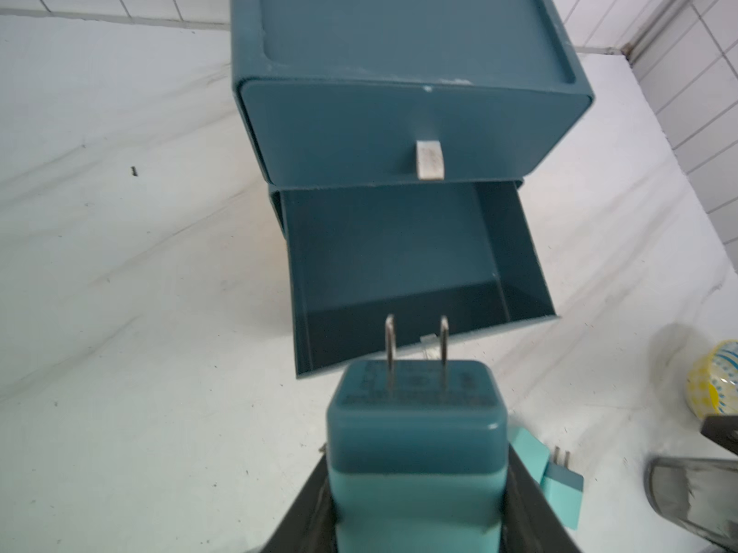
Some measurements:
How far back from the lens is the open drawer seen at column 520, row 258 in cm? 24.4cm
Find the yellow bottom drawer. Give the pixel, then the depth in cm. No yellow bottom drawer in view, so I can't say.
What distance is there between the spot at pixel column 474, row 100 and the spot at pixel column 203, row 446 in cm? 31.7cm
